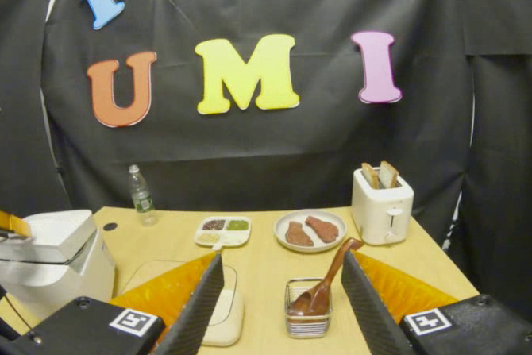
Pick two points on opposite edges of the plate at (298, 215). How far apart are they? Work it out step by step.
Physical span ≈ 20.3 cm
Edge pixels: (274, 231), (345, 231)
Span in the image = 345 - 274 = 71 px
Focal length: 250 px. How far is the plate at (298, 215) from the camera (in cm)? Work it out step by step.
Distance from the camera = focal length * physical span / span in the image = 250 * 20.3 / 71 = 71.5 cm
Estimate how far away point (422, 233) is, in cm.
61.9
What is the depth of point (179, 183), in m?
0.887
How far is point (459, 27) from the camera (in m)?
0.770
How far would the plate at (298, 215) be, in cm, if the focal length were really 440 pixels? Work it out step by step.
Distance from the camera = focal length * physical span / span in the image = 440 * 20.3 / 71 = 125.8 cm
